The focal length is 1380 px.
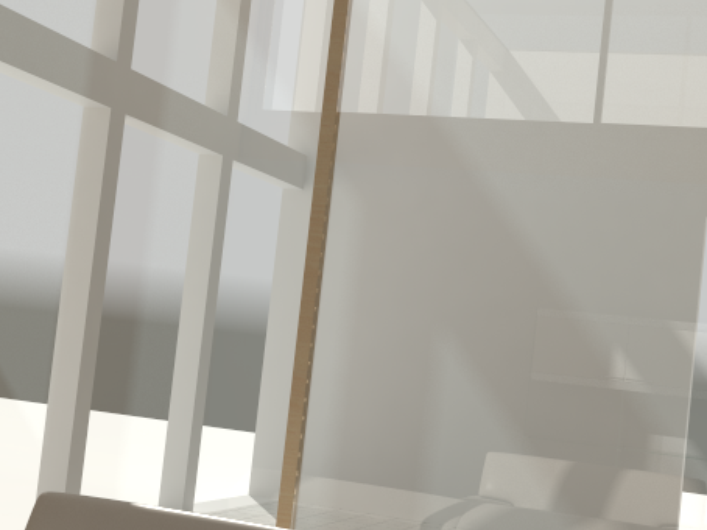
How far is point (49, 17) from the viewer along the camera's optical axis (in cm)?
491

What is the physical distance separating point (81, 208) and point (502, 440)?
5.50ft

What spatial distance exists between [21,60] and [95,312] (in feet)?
3.19

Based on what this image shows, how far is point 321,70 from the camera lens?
180 inches

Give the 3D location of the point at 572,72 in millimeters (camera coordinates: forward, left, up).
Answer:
(4279, -670, 591)

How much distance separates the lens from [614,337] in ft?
13.7

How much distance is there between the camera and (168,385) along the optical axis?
4.62 metres

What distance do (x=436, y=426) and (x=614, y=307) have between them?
653mm

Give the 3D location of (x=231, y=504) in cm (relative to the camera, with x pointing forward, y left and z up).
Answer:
(452, 40, -78)

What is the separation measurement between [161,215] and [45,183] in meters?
0.48

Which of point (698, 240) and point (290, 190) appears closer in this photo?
point (698, 240)

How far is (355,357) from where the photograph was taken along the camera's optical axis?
4408 mm

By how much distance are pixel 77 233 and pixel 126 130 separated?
400 millimetres

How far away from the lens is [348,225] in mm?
4455

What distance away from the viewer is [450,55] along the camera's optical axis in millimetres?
4404

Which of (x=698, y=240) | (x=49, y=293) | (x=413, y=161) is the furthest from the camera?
(x=49, y=293)

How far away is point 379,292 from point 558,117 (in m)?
0.78

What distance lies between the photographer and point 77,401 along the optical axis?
4.73m

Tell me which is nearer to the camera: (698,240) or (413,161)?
(698,240)

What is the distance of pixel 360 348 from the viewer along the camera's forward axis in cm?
441

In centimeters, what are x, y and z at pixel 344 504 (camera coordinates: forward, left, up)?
(437, 3, -76)

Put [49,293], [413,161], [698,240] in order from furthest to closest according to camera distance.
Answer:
[49,293] > [413,161] > [698,240]

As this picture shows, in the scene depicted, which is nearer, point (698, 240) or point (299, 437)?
point (698, 240)
